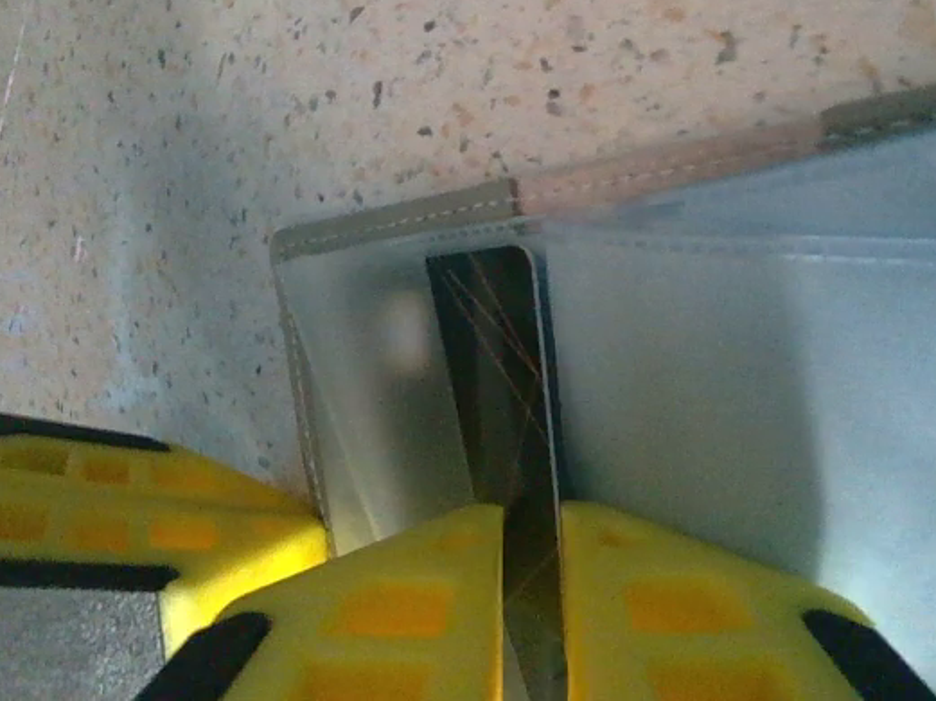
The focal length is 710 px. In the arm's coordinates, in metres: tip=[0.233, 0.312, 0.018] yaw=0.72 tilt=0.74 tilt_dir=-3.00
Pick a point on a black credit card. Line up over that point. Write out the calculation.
Black credit card: at (500, 360)
Going straight down, the gripper lands at: (541, 531)
Gap right in the picture ≈ -0.009 m
Gap up in the picture ≈ 0.022 m
Picture right, in the arm's axes = (cos(yaw), sin(yaw)) = (cos(0.72), sin(0.72)) = (0.752, 0.659)
Picture up, in the arm's axes = (-sin(yaw), cos(yaw)) = (-0.659, 0.752)
Move = gap right × picture right + gap up × picture up = -0.009 × (0.752, 0.659) + 0.022 × (-0.659, 0.752) = (-0.021, 0.011) m
Goal = tip + move = (0.233, 0.312) + (-0.021, 0.011) = (0.212, 0.323) m
Distance to move = √((-0.021)² + 0.011²) = 0.024 m
Lined up before moving (within 0.02 m)? 0.024 ≥ 0.02, so no
